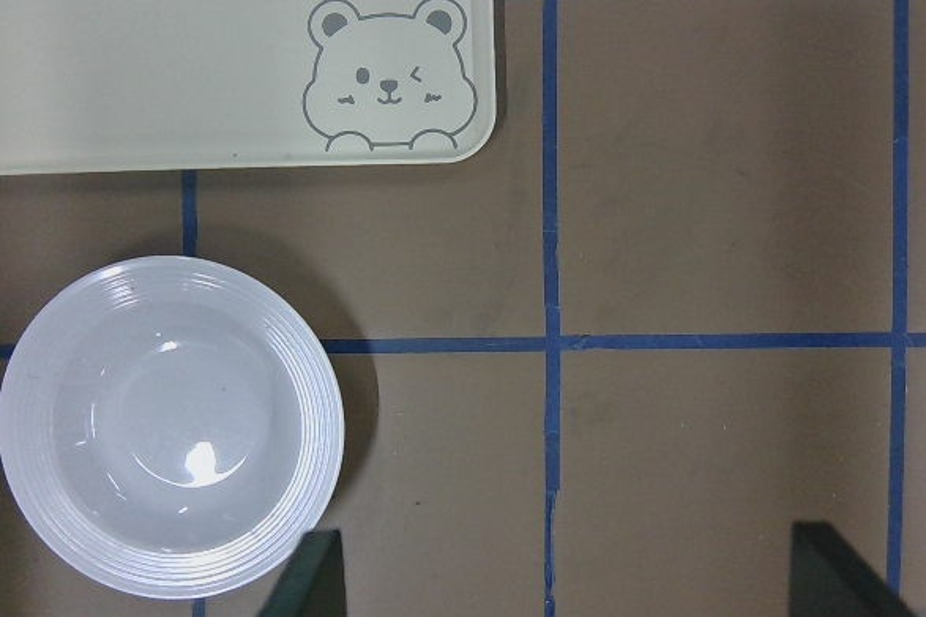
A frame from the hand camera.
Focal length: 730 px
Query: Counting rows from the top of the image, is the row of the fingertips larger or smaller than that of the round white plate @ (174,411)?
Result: larger
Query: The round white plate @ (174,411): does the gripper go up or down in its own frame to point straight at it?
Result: down
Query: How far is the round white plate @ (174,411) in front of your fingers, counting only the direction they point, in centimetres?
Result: 32.8
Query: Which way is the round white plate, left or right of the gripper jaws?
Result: left
